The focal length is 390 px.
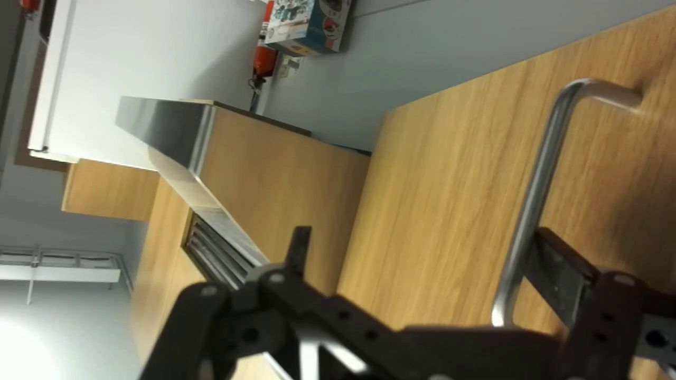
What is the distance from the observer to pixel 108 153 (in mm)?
1435

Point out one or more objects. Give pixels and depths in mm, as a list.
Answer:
- range hood (164, 126): 533 mm

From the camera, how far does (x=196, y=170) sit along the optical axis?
41.2 cm

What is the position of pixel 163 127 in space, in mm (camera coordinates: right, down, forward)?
(-241, -86, 532)

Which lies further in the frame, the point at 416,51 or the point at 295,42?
the point at 295,42

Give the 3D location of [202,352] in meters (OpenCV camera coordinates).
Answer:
(-0.031, 0.036, 0.086)

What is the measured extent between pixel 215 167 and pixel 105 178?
2223 mm

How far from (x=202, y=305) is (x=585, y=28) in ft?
2.81

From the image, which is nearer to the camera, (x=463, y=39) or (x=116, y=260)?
(x=463, y=39)

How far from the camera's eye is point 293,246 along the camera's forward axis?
13.4cm

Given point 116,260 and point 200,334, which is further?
point 116,260

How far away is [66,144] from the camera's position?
136.1 cm

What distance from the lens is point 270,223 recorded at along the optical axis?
1.483 feet

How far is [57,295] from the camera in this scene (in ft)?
8.54

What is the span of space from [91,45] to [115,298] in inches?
80.14

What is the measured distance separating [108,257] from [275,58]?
2.40 metres

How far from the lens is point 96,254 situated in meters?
3.10

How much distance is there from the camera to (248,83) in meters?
1.70
